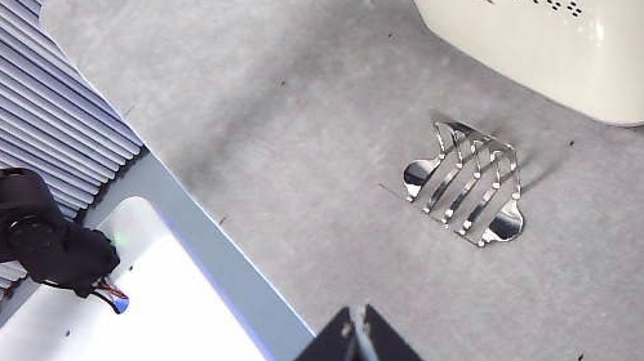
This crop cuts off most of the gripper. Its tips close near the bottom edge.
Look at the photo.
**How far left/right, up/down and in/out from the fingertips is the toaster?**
13.3 cm to the right / 6.1 cm up / 22.8 cm forward.

